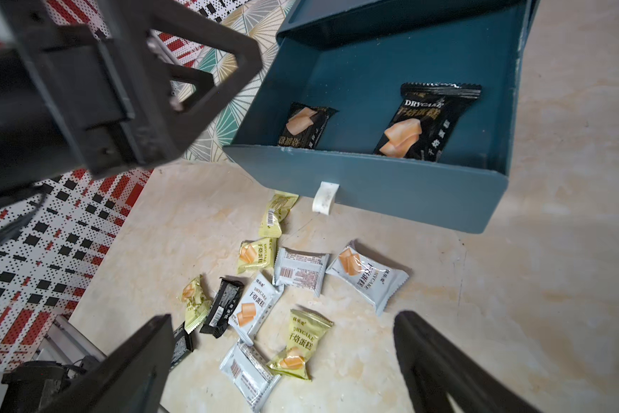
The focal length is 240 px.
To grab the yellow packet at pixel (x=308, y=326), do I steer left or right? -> right
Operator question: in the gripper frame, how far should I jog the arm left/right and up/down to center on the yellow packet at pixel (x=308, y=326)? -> right by 3.2 cm, then down by 17.4 cm
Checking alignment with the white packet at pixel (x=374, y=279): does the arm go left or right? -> right
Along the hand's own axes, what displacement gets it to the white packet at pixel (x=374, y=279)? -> right by 11.1 cm, then down by 12.2 cm, then forward by 15.3 cm
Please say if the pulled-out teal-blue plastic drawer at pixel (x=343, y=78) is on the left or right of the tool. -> right
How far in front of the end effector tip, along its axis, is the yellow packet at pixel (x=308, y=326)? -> about 13.2 cm
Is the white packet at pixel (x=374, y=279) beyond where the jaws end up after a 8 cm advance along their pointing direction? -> yes
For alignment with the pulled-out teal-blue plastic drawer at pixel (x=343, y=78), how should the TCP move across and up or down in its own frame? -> right by 6.4 cm, then up by 8.0 cm
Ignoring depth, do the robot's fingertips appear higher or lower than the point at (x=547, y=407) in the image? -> higher
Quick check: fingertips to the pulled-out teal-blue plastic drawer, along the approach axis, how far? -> about 21.6 cm
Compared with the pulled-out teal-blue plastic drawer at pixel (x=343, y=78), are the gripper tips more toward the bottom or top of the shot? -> bottom
